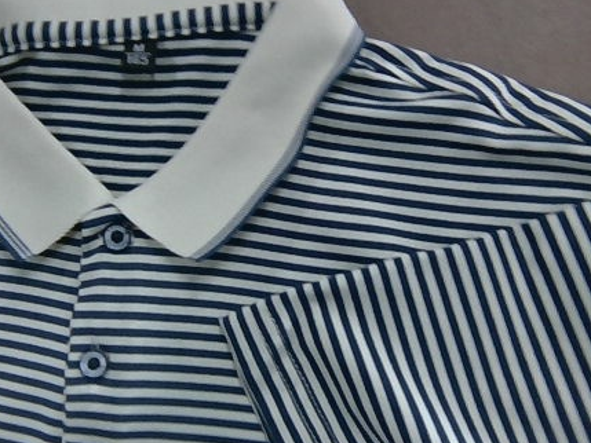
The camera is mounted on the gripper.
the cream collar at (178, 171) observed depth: 25.3 centimetres.
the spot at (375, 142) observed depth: 24.9 centimetres.
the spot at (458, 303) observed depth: 23.6 centimetres.
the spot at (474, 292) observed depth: 23.6 centimetres.
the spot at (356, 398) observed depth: 23.2 centimetres.
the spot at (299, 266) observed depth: 24.6 centimetres.
